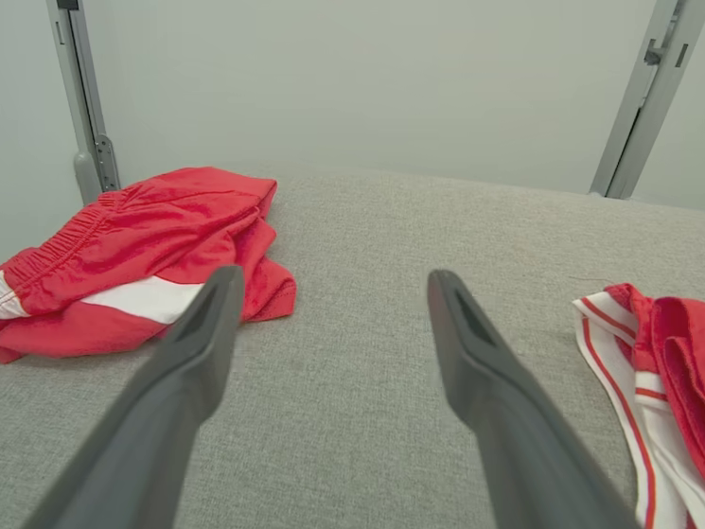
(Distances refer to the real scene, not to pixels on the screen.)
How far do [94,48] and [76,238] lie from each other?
0.74m

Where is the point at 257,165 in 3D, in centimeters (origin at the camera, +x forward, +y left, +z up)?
(53.9, 11.2, 11.8)

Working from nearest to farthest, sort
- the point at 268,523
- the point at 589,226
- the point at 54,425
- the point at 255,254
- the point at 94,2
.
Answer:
the point at 268,523 → the point at 54,425 → the point at 255,254 → the point at 589,226 → the point at 94,2

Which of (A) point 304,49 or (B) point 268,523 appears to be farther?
(A) point 304,49

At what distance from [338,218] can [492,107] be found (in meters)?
0.54

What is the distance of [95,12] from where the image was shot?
0.80 metres

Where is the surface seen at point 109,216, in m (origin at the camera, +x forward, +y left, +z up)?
(0.315, 0.173, 0.034)

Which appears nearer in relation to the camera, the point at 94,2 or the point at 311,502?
the point at 311,502

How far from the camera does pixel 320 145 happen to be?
0.90 meters

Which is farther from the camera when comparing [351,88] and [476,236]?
[351,88]

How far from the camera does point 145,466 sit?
0.202ft

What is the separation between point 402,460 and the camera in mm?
228

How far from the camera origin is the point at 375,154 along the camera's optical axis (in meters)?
0.89

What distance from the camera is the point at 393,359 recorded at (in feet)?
0.91

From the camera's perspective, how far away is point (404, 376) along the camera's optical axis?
0.27 meters

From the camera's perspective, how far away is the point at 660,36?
740 mm

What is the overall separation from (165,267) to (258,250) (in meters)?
0.07

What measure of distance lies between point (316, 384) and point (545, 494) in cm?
20.3

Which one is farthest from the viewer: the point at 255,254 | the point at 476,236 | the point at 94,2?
the point at 94,2

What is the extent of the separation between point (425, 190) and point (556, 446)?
437 millimetres

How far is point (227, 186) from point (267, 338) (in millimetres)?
150

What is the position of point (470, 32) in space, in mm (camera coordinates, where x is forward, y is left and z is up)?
(765, -194, 382)

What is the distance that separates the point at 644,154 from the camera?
0.83 metres
